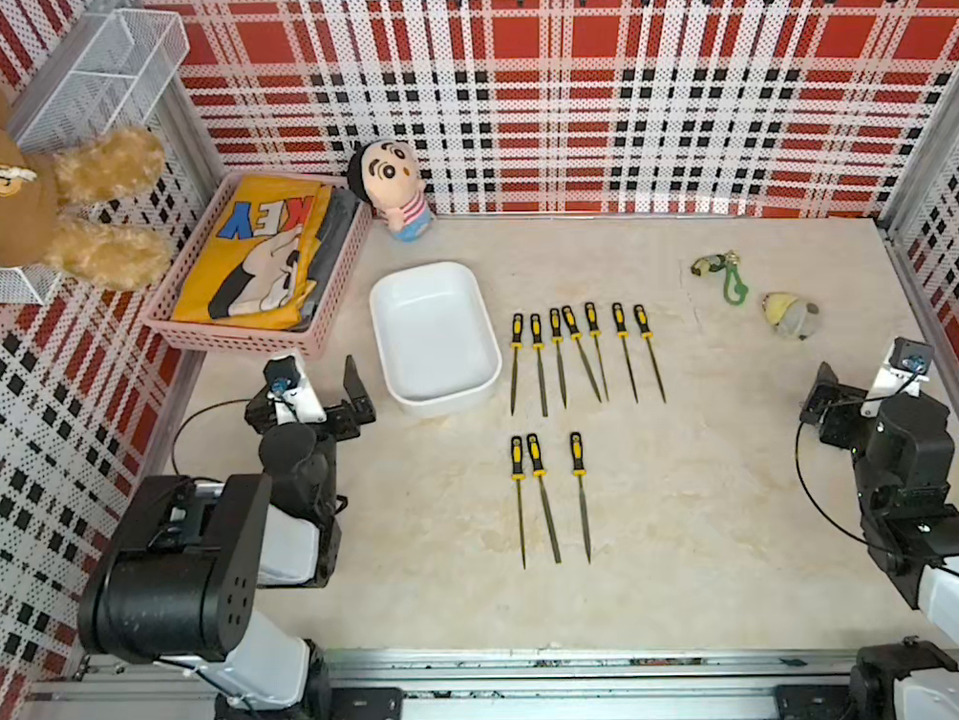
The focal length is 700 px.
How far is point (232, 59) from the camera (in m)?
1.037
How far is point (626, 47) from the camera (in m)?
1.034
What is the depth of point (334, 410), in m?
0.809
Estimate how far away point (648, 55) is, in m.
1.044
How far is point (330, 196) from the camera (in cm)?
115.6
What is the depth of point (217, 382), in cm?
103.8
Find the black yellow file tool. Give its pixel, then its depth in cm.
(518, 327), 108.1 cm
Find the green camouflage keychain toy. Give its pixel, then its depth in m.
(721, 262), 1.157 m
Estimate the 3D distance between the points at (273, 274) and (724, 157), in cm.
76.7
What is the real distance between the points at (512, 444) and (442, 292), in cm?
28.0
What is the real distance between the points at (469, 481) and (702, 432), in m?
0.329
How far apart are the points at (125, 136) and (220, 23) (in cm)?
38.9
